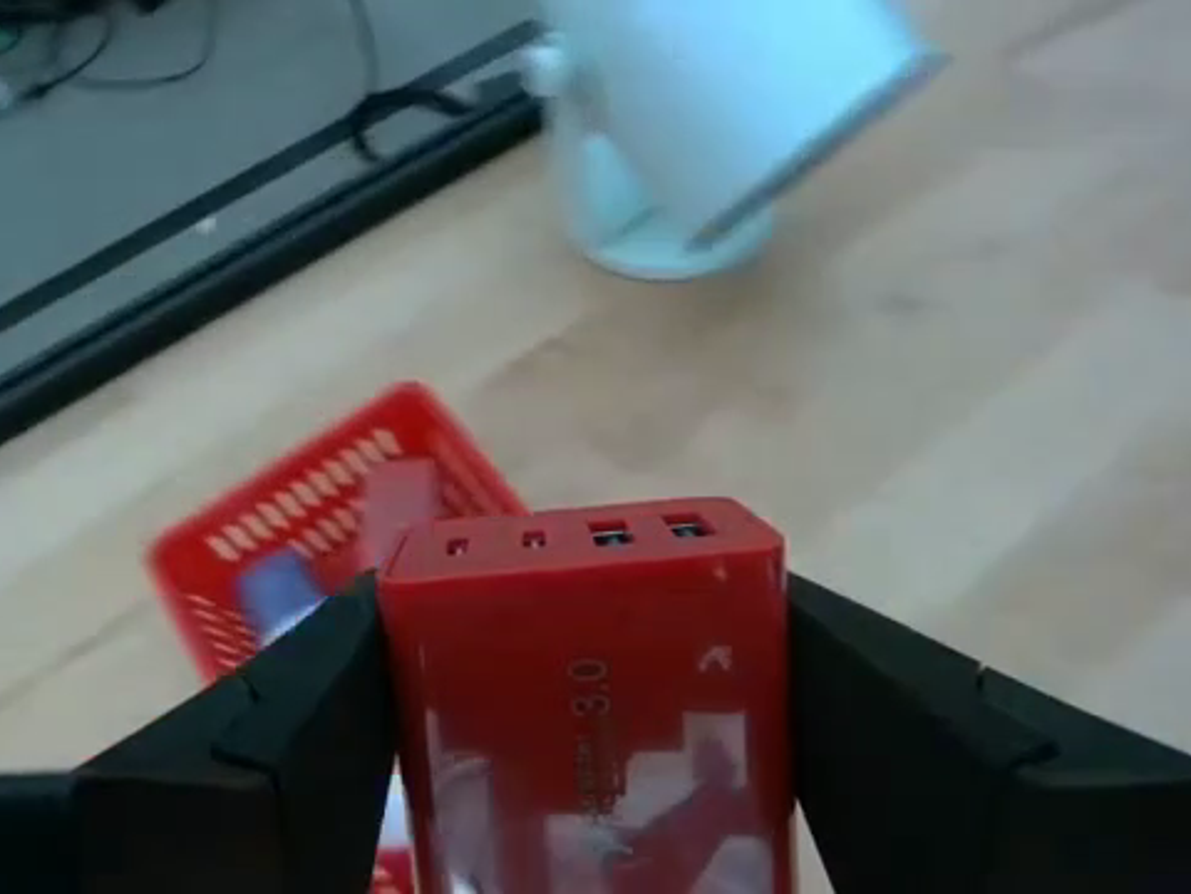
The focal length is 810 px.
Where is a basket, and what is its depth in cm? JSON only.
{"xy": [291, 510], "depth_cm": 29.0}
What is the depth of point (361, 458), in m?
0.291
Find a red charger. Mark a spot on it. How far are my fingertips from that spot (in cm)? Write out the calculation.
Where the fingertips would meet: pixel (575, 596), depth ≈ 11.0 cm
Red charger: pixel (584, 622), depth ≈ 8.6 cm
Ahead = object depth - fingertip depth = 8.6 - 11.0 = -2.4 cm
Right of the fingertips ≈ -0.1 cm
Down from the fingertips ≈ -0.1 cm
Distance = sqrt(ahead^2 + right^2 + down^2) = sqrt((-2.4)^2 + (-0.1)^2 + (-0.1)^2) = 2.4 cm
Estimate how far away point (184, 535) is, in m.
0.273
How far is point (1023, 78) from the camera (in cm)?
40.6
